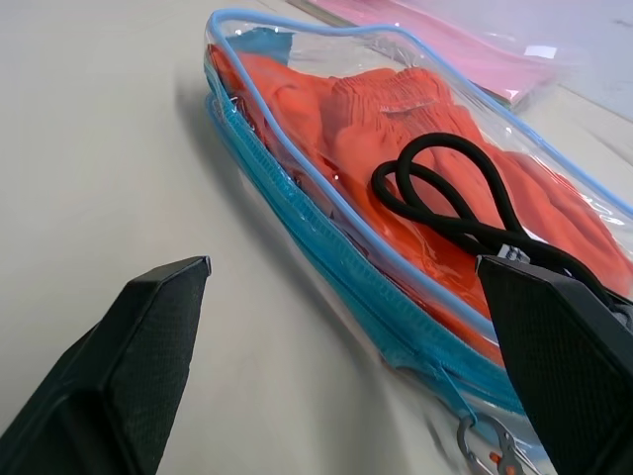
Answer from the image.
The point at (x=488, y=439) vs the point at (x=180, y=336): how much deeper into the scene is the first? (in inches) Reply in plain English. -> Roughly 1.8 inches.
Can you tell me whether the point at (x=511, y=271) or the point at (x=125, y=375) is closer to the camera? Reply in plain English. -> The closer one is the point at (x=125, y=375).
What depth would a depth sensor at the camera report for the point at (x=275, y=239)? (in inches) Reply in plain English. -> 6.7 inches, roughly.
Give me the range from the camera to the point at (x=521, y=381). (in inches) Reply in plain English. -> 3.1 inches or so.
